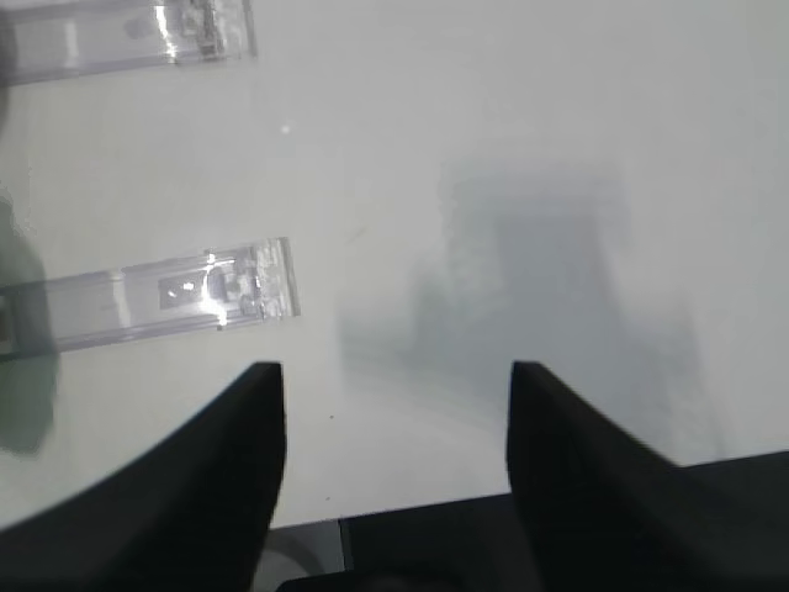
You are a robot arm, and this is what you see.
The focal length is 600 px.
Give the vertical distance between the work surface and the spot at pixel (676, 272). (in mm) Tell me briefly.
It's 0mm up.
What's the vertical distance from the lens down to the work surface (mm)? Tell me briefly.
The camera is at 289mm.
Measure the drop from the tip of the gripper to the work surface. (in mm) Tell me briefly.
The drop is 167mm.
